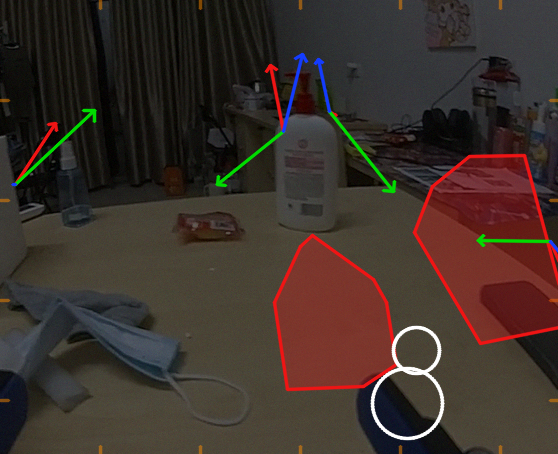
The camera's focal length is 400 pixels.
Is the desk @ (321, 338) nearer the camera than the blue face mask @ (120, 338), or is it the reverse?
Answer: The blue face mask is nearer.
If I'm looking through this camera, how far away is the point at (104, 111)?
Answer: Somewhere near 350.0 cm.
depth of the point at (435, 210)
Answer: Approximately 61.3 cm.
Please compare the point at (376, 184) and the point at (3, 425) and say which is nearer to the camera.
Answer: The point at (3, 425) is closest.
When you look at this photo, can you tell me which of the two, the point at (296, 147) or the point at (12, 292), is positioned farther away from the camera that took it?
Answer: Farther: the point at (296, 147)
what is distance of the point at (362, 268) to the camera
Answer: Estimated at 41.6 cm.
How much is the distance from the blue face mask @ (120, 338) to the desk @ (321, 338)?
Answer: Straight line: 15.2 cm.
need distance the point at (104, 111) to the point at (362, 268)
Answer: Just about 374.8 cm.
